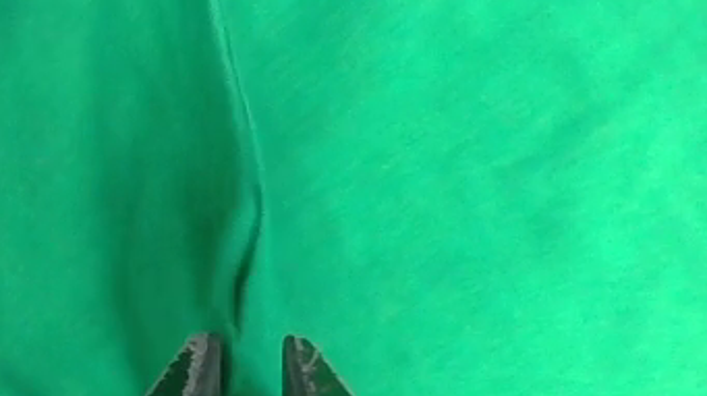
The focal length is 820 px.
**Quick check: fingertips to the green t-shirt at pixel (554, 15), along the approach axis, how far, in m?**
Still 0.102 meters.

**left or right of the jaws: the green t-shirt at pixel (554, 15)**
I'm going with right.

